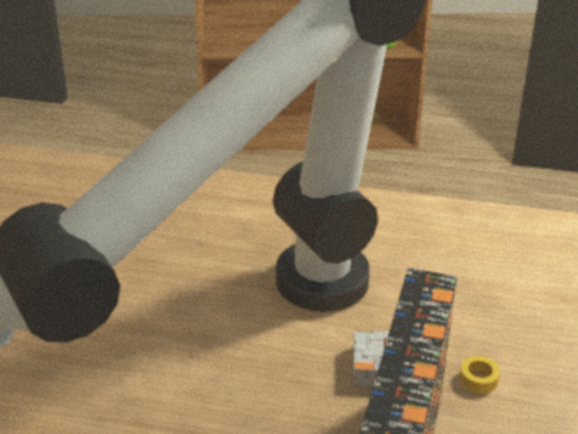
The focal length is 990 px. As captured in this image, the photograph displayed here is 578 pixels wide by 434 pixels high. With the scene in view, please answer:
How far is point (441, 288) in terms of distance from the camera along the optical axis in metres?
1.14

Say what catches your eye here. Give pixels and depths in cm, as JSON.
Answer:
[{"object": "box", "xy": [399, 423], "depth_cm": 97.2}]

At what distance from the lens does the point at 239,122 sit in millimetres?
1101

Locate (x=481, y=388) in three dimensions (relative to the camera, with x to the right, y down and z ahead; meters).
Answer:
(0.246, 0.220, 1.280)

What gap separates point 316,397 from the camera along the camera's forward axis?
1.27 m

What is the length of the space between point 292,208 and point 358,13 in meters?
0.31

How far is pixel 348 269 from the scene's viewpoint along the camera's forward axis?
4.685ft

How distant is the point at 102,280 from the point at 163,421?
0.988ft

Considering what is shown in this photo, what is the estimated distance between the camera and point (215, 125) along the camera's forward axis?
1087mm

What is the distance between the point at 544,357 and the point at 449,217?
33.4 centimetres

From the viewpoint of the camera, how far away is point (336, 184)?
52.01 inches

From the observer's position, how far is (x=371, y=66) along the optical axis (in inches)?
48.86

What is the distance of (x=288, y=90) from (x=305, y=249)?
12.60 inches

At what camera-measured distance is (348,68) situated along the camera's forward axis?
1235 mm

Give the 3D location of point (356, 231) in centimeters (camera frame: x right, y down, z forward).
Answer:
(9.3, 1.9, 135.9)
